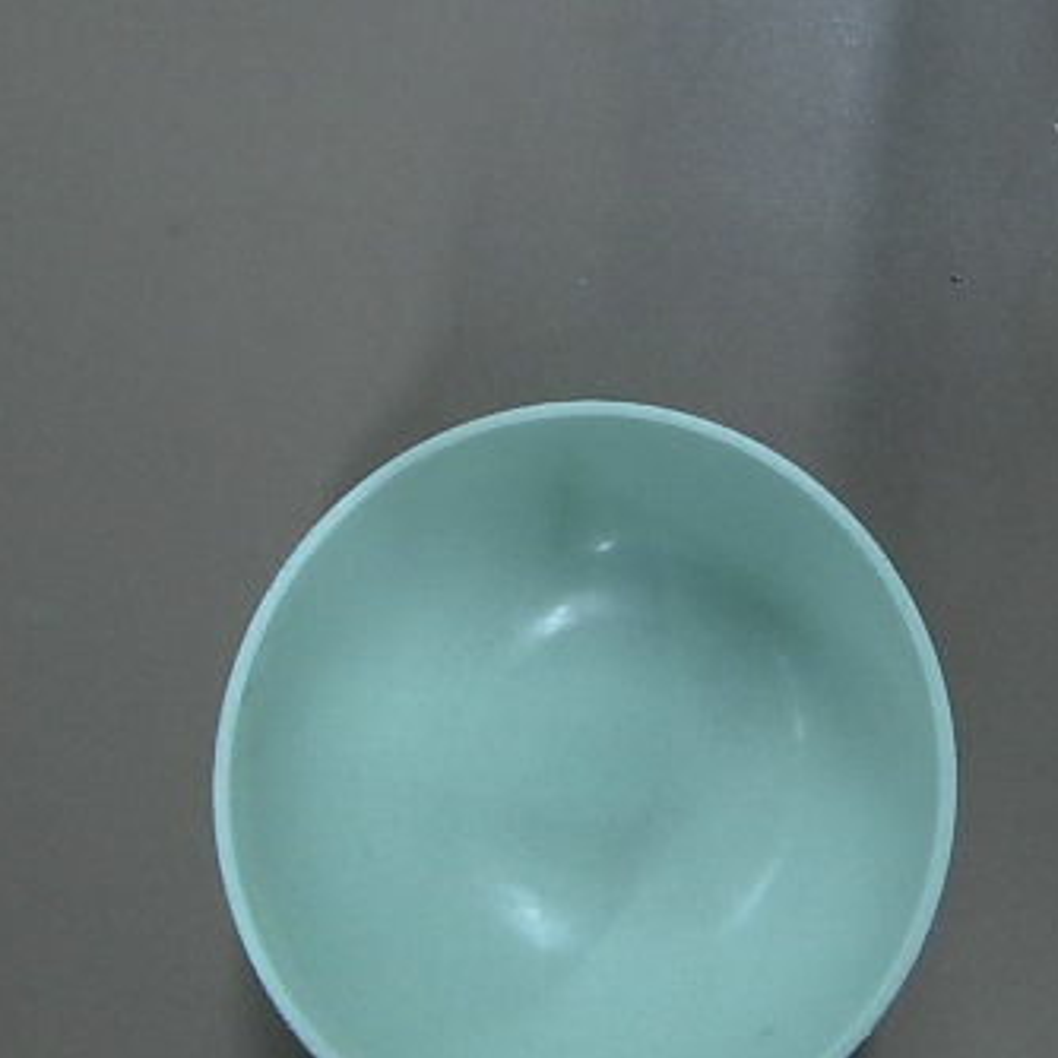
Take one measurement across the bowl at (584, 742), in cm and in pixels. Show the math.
Physical size ≈ 13.4 cm
Edges: (216, 769), (955, 769)
Size in pixels = 955 - 216 = 739 px
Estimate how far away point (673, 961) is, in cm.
30.2
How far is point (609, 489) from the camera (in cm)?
30.2
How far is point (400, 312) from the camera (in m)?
0.342
